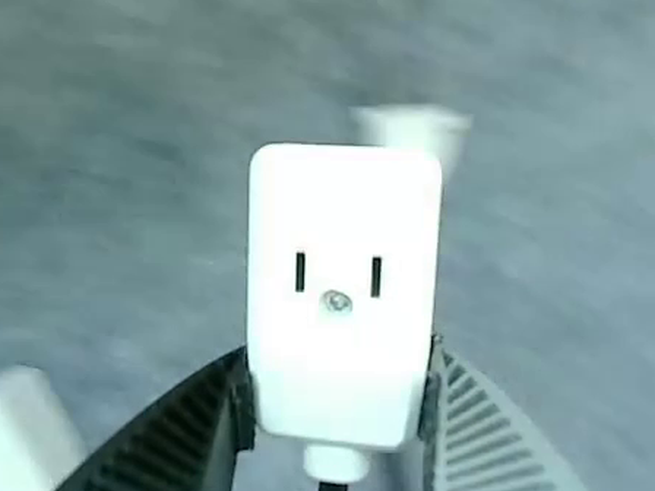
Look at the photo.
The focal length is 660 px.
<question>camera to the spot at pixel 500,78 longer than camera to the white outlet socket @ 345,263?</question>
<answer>Yes</answer>
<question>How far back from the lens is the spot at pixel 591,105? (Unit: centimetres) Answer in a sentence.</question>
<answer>The camera is separated from the spot at pixel 591,105 by 18.2 centimetres.</answer>
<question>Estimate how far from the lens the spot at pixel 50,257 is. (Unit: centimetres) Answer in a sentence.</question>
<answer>The camera sees the spot at pixel 50,257 at a depth of 21.3 centimetres.</answer>
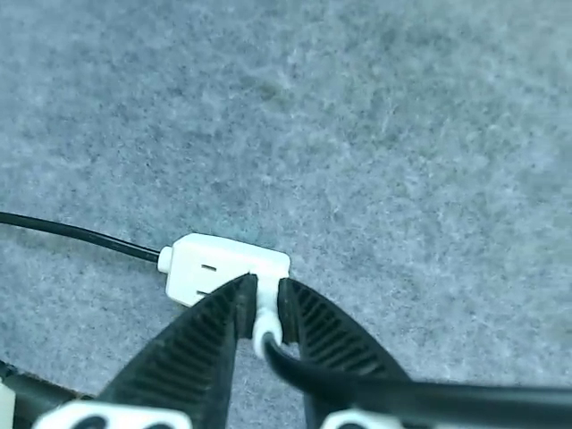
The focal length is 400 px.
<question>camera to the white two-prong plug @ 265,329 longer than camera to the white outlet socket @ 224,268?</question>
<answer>No</answer>
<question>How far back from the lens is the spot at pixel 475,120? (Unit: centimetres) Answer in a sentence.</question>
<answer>The camera is separated from the spot at pixel 475,120 by 16.1 centimetres.</answer>
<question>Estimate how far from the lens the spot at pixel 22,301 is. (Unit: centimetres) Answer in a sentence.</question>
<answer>The camera sees the spot at pixel 22,301 at a depth of 20.8 centimetres.</answer>
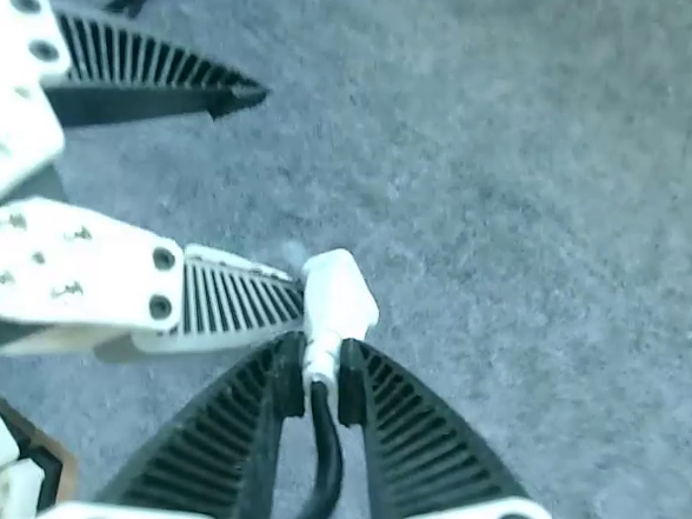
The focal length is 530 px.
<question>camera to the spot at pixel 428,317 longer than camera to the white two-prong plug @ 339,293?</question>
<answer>Yes</answer>
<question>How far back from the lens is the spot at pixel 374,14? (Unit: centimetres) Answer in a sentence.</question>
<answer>The camera is separated from the spot at pixel 374,14 by 25.5 centimetres.</answer>
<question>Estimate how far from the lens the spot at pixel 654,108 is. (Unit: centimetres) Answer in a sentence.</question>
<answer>The camera sees the spot at pixel 654,108 at a depth of 23.8 centimetres.</answer>
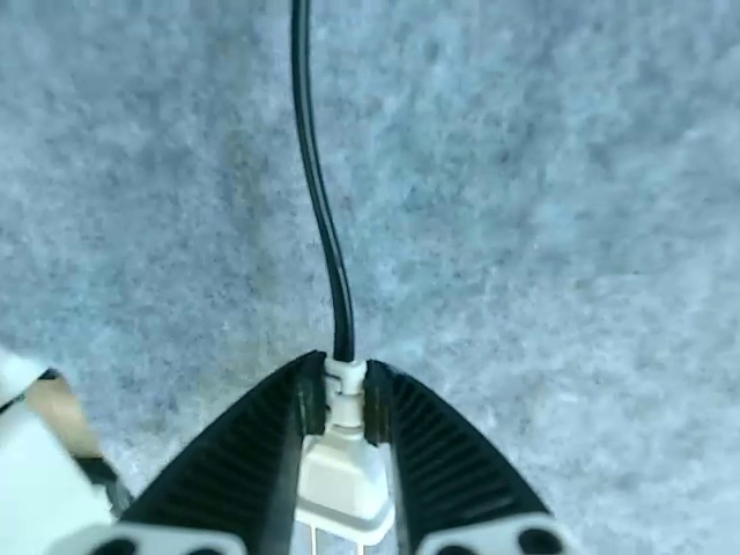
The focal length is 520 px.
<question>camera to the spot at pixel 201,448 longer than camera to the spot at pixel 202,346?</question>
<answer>No</answer>
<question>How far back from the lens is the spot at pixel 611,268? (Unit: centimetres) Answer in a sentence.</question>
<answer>The camera is separated from the spot at pixel 611,268 by 11.9 centimetres.</answer>
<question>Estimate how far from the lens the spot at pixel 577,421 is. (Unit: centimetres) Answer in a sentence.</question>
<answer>The camera sees the spot at pixel 577,421 at a depth of 13.8 centimetres.</answer>
